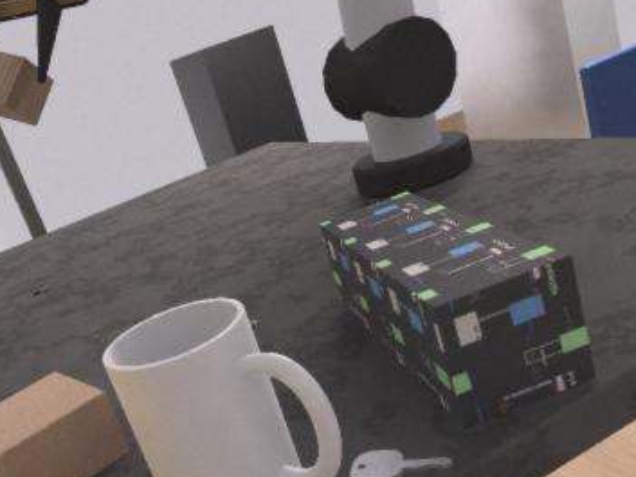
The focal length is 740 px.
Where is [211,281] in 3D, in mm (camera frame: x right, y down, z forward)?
(-110, 45, 754)

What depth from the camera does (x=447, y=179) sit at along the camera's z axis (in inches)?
33.29

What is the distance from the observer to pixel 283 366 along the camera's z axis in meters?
0.305

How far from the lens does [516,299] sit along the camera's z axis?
36.8 cm

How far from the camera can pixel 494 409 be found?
1.243 ft

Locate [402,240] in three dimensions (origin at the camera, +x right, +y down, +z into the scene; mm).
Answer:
(52, 2, 469)

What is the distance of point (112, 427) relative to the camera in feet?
1.464

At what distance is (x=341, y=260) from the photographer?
20.87 inches

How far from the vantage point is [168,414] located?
0.306 m

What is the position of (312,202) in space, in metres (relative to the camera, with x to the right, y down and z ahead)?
(-0.008, -0.045, 0.949)

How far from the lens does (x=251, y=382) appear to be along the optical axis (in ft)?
1.056

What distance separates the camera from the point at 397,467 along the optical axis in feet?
1.170
